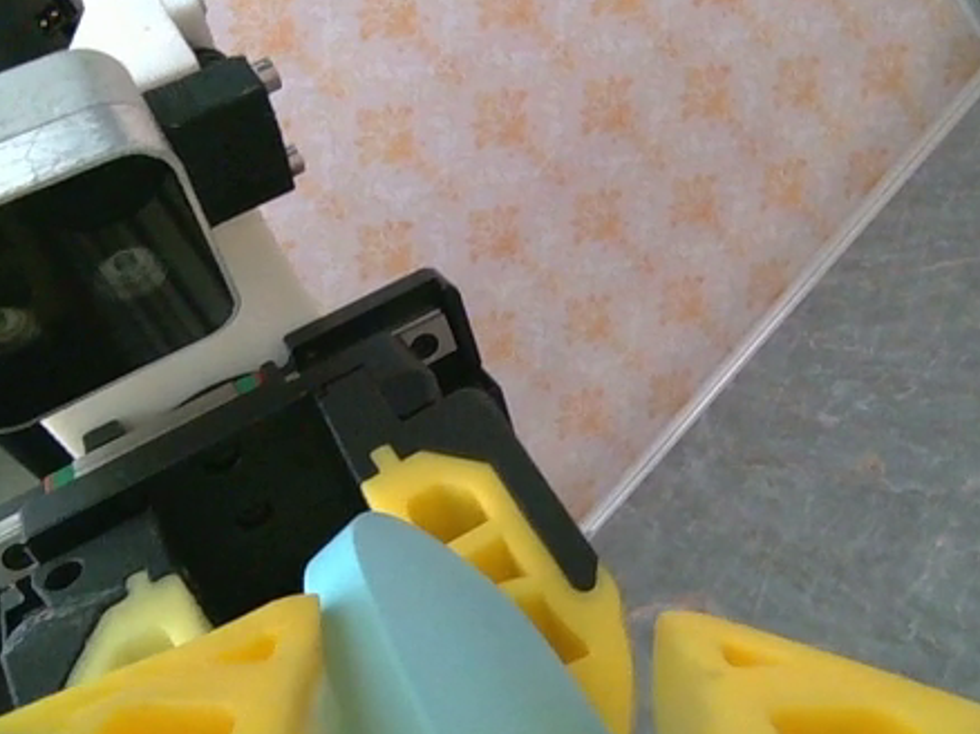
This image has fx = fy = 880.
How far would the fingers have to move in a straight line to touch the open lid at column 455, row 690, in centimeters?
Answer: 1.4 centimeters.
